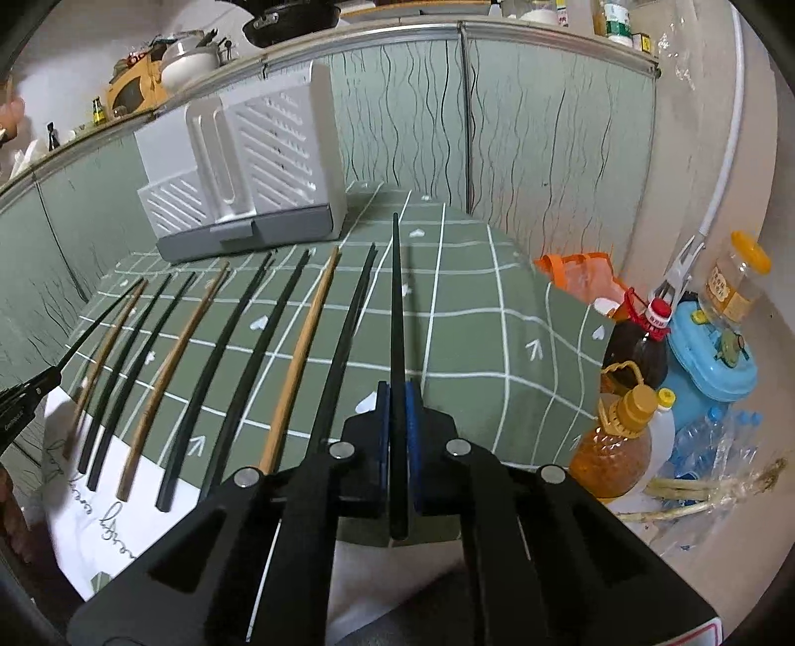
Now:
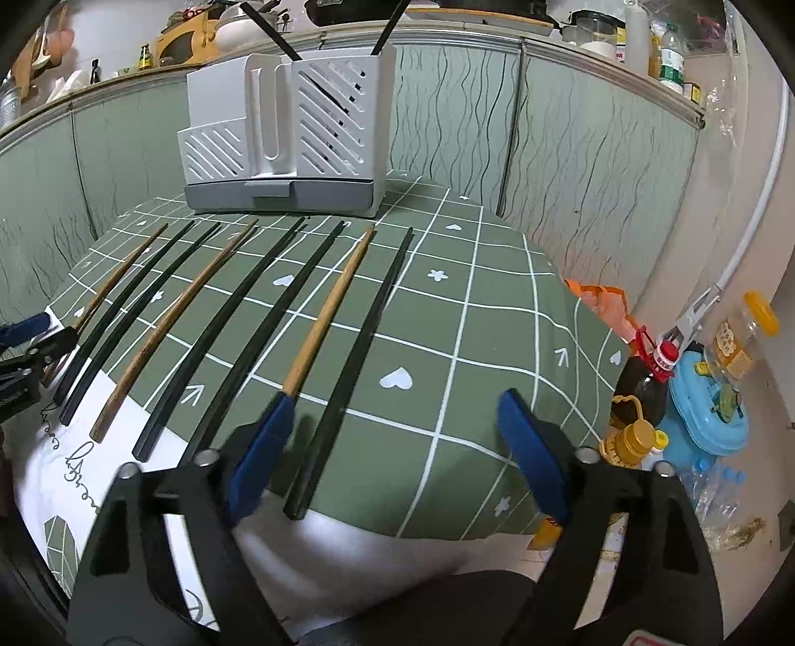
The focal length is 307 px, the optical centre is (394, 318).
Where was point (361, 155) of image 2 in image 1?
[312, 182]
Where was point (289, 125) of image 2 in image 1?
[238, 167]
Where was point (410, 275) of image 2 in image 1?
[376, 295]
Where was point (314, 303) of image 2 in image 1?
[289, 341]
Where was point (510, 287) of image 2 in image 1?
[475, 288]
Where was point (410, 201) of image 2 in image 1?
[372, 212]
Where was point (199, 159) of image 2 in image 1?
[164, 214]
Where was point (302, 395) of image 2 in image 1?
[289, 432]
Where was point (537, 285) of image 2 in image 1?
[502, 281]
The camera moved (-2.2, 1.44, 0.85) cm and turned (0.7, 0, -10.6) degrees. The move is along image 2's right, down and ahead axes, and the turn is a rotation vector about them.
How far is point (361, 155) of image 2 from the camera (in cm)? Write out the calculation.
Match in image 1: (312, 182)
Lens distortion: too large to triangulate
Depth by eye ≈ 25.2 cm
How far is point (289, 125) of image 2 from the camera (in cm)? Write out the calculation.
Match in image 1: (238, 167)
Lens distortion: too large to triangulate
Depth by eye ≈ 23.8 cm
